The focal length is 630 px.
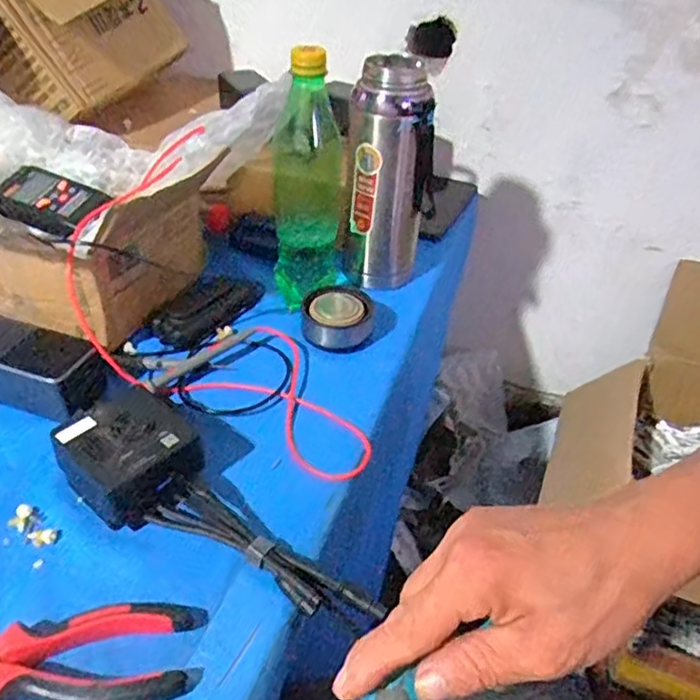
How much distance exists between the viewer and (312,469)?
479 millimetres

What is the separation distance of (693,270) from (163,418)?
722 mm

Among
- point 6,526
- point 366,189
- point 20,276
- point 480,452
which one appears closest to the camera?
point 6,526

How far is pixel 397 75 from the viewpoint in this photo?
1.870 ft

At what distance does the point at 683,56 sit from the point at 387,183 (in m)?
0.410

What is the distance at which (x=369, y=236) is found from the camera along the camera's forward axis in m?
0.644

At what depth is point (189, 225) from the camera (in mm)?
571

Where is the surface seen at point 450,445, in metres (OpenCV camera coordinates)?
(0.157, 0.150, 0.994)

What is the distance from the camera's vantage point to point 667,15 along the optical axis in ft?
2.386

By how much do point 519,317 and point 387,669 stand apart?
78.4cm

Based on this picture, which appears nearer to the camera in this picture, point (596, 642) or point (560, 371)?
point (596, 642)

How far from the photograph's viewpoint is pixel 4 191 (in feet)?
1.963

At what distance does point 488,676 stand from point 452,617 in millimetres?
28

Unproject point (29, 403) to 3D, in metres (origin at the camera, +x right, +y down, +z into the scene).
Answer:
(-0.253, 0.042, 0.501)

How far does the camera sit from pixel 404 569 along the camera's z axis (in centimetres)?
99.7

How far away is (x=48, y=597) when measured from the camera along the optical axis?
385 millimetres

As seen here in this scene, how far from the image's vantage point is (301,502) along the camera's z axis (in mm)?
455

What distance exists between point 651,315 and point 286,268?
60.6cm

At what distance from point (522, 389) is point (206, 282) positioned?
0.633m

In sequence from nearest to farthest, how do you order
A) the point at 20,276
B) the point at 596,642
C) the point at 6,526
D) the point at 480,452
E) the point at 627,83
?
the point at 596,642 < the point at 6,526 < the point at 20,276 < the point at 627,83 < the point at 480,452

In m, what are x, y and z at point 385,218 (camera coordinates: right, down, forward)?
(0.035, -0.130, 0.624)

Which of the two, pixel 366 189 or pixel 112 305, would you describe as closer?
pixel 112 305

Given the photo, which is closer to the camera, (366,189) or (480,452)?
(366,189)
